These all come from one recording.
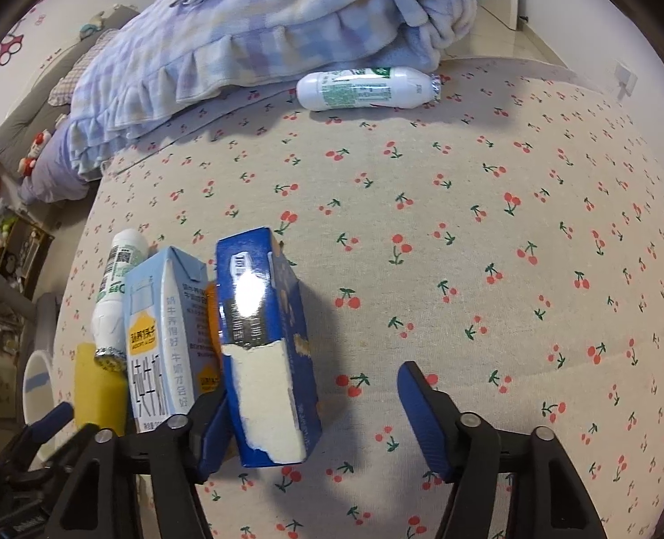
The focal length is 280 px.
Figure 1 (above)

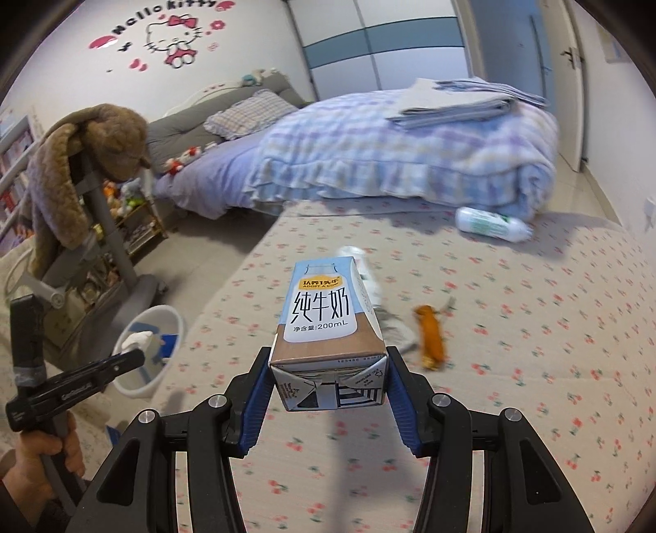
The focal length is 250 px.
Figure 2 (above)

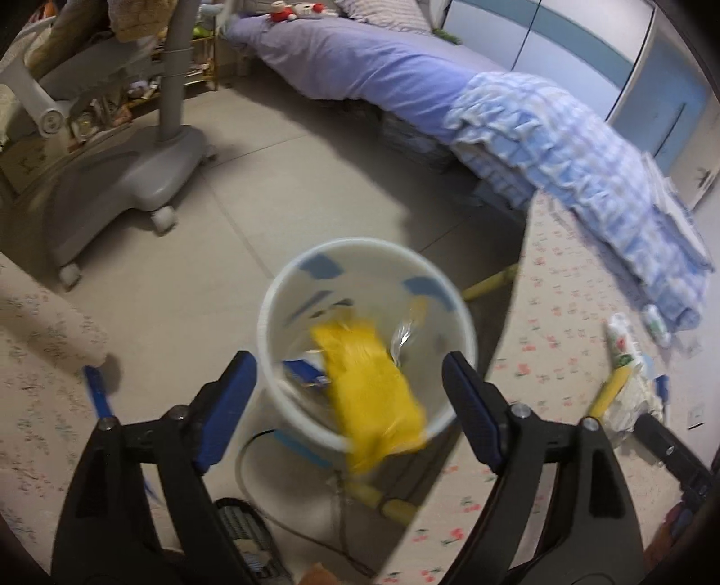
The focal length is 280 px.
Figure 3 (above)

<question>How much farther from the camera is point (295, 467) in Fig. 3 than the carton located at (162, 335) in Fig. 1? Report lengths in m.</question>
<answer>0.274 m</answer>
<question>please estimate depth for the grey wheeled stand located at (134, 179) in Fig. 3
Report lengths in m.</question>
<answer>0.508 m</answer>
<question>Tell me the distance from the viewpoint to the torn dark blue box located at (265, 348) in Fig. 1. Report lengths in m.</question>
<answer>0.088 m</answer>
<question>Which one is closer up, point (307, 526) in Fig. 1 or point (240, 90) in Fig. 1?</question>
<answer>point (307, 526) in Fig. 1</answer>
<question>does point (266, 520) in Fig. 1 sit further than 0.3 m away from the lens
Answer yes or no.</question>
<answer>no</answer>
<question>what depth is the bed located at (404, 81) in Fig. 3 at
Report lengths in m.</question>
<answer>0.555 m</answer>
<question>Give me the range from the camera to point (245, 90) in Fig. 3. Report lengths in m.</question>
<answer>1.071 m</answer>
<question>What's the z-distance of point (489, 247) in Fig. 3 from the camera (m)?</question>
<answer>0.748 m</answer>
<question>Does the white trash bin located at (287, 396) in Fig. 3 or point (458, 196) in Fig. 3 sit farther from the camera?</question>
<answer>point (458, 196) in Fig. 3</answer>
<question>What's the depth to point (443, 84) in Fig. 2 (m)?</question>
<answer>0.319 m</answer>
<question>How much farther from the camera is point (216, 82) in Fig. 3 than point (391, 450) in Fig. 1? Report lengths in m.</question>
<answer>0.923 m</answer>
